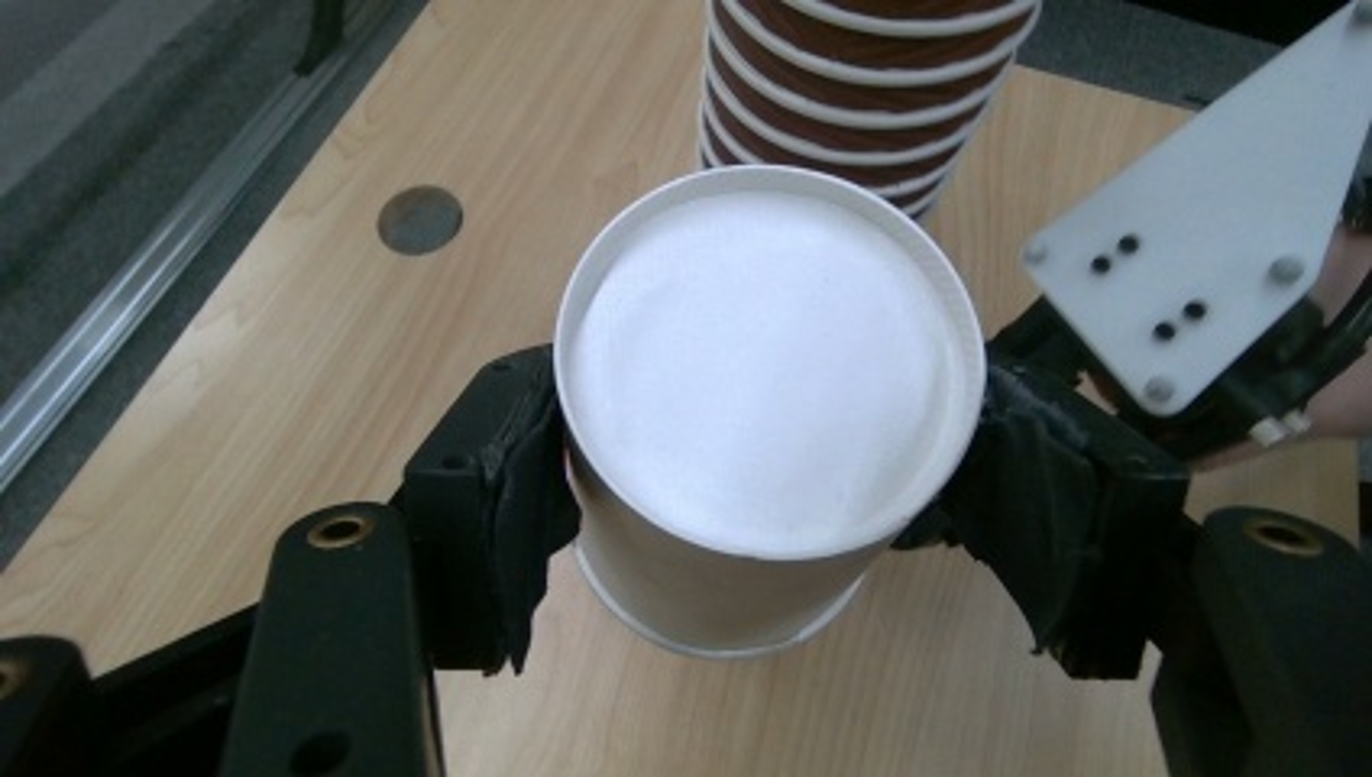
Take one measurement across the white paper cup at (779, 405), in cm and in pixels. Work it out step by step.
Real span ≈ 5.1 cm
Opposite edges: (568, 433), (982, 380)
Span in pixels = √((982 - 568)² + (433 - 380)²) = 417 px
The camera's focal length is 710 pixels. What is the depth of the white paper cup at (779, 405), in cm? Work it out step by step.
Distance from the camera = focal length × real span / span in pixels = 710 × 5.1 / 417 = 8.7 cm
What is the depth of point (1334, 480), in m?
0.346
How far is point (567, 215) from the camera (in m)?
0.408
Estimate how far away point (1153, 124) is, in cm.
43.9
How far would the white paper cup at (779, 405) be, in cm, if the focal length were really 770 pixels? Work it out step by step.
Distance from the camera = focal length × real span / span in pixels = 770 × 5.1 / 417 = 9.4 cm
